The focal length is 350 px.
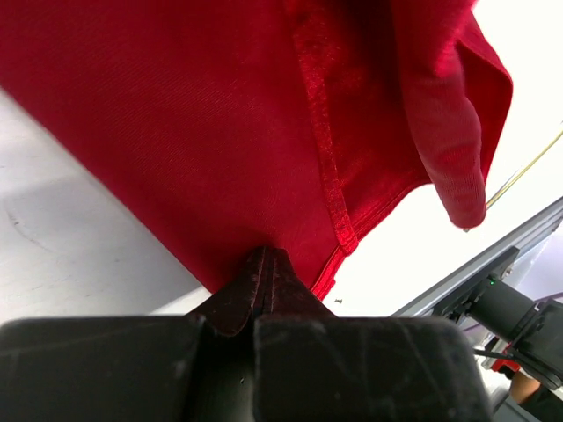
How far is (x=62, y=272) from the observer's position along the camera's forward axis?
0.101m

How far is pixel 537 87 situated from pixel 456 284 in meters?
0.226

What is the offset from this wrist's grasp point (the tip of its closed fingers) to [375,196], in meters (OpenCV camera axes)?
(0.052, -0.026, 0.024)

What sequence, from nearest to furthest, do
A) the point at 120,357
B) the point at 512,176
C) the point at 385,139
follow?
the point at 120,357
the point at 385,139
the point at 512,176

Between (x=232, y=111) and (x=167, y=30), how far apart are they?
2.9 cm

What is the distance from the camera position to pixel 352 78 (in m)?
0.132

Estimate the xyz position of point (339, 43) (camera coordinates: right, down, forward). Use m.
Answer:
(0.019, -0.060, 0.120)

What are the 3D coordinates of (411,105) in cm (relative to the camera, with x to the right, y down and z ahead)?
(5.4, -4.6, 14.5)

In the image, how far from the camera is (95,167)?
0.091 metres

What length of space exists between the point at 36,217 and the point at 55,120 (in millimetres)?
26

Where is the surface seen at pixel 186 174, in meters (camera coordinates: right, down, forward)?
(-0.031, -0.013, 0.108)

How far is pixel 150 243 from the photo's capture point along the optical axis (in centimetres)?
11.5

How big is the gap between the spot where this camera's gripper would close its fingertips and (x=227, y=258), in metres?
0.022

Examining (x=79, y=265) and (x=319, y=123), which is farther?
(x=319, y=123)

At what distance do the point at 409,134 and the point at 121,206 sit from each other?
0.433 ft

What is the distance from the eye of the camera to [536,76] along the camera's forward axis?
0.236m

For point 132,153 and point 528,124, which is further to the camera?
point 528,124

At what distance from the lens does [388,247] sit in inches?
9.01

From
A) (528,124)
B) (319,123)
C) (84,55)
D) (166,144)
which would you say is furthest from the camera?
(528,124)

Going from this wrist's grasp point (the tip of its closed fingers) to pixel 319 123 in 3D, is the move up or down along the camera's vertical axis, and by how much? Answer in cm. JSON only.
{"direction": "up", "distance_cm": 5.2}

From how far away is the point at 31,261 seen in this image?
94 mm

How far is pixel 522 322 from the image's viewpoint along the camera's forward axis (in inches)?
15.78

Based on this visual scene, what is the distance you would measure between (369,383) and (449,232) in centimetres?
29.2

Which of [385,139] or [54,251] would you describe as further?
[385,139]

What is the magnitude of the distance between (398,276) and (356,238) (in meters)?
0.110

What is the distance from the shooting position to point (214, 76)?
0.323 feet

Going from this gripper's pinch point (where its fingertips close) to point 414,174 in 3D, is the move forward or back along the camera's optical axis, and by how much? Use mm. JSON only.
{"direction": "forward", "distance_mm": 34}
